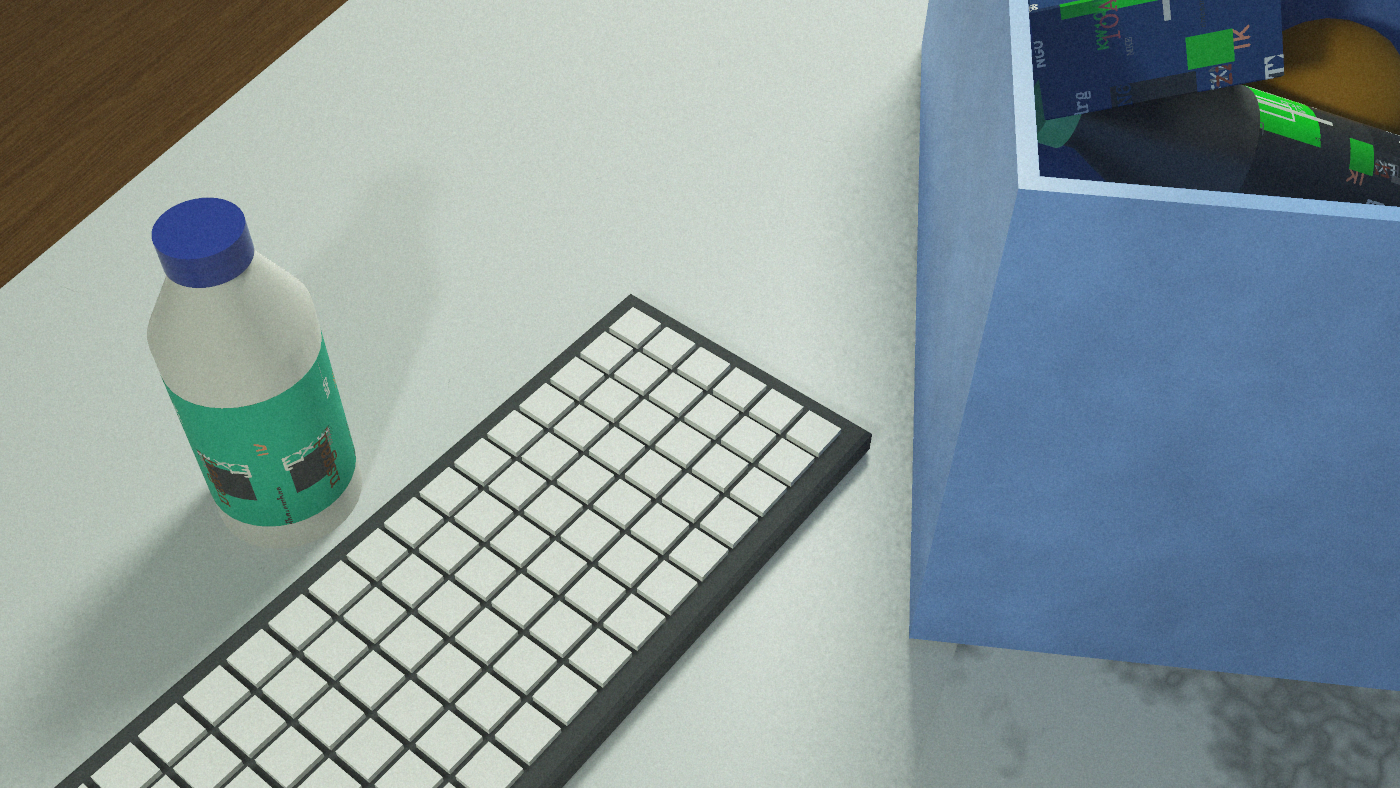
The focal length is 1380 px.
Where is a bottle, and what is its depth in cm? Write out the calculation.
Location: (250, 380)
Edge pixels: (172, 403), (323, 340)
Apparent size = sqrt((323 - 172)^2 + (403 - 340)^2) = 164 px
True size: about 5.6 cm
Distance = focal length * true size / apparent size = 1380 * 5.6 / 164 = 47.1 cm
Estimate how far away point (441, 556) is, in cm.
52.1
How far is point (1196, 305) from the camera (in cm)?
37.5
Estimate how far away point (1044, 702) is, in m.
0.502
